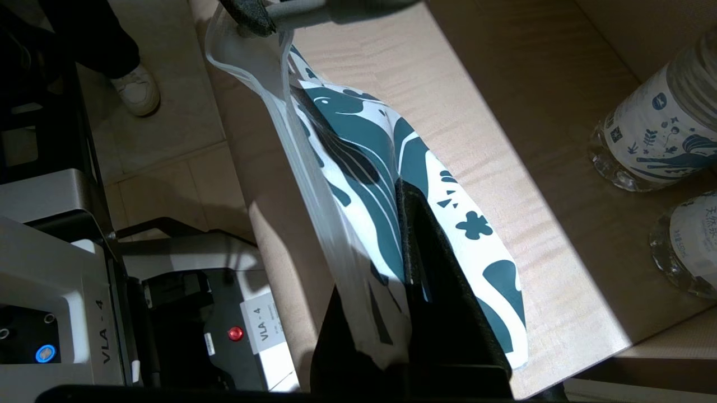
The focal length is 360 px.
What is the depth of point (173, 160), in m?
1.119
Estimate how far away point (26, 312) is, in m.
0.352
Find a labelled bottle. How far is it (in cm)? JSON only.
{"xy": [683, 235], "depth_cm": 22.9}
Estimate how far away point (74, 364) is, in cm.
27.8
